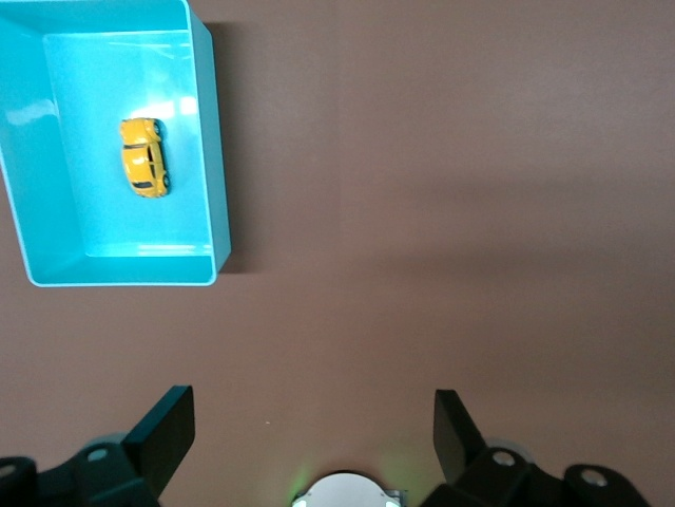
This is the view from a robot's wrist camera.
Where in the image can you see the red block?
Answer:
I'd need a view that shows the red block, and this one doesn't.
Where in the image can you see the car?
Answer:
x=143, y=172
